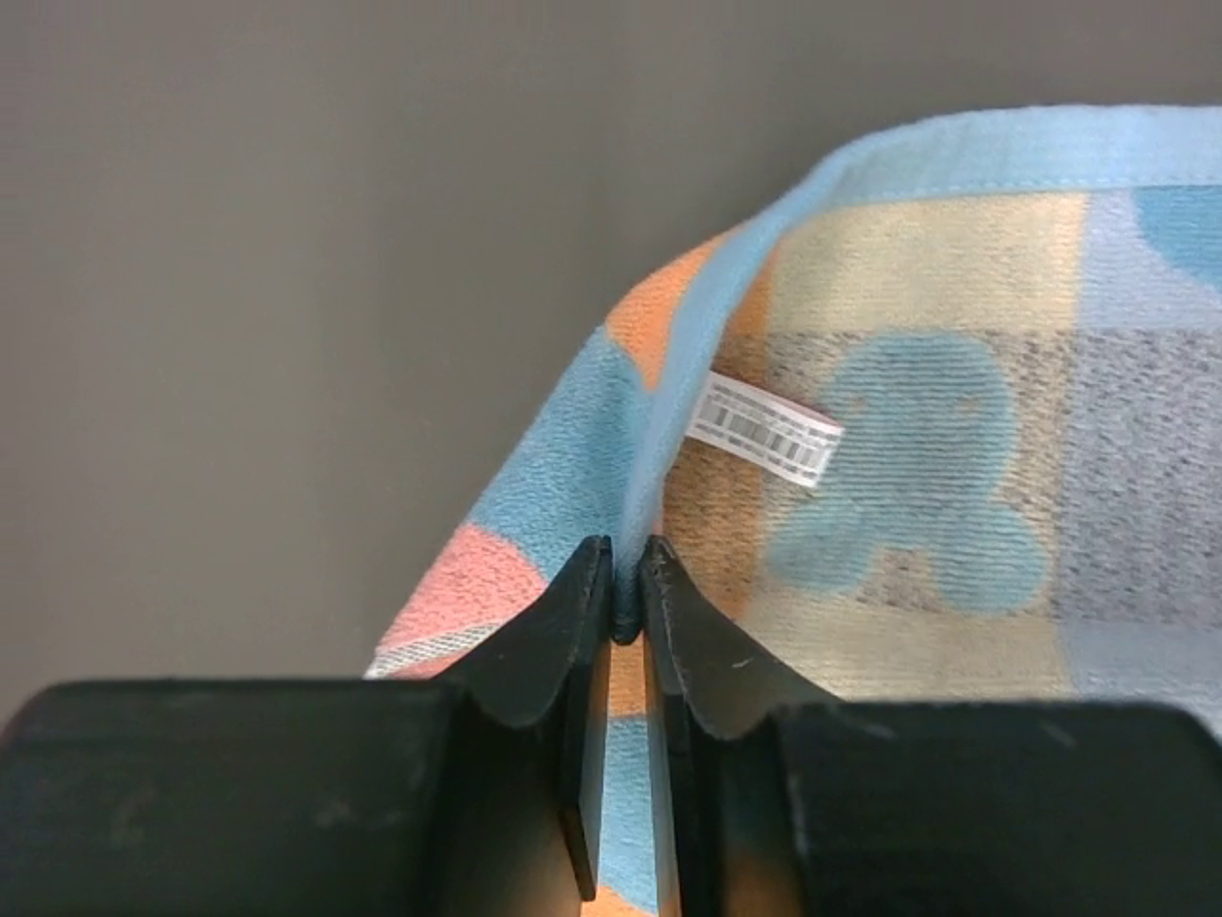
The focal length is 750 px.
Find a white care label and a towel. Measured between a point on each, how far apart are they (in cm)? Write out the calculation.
White care label: pixel (760, 428), depth ≈ 15.4 cm
Towel: pixel (986, 287), depth ≈ 14.7 cm
Gap across the image ≈ 5.2 cm
Depth gap = 15.4 - 14.7 = 0.7 cm
Distance = √(gap across the image² + depth gap²) = √(5.2² + 0.7²) = 5.2 cm
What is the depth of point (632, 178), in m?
0.165
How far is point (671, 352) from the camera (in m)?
0.156
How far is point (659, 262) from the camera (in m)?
0.165
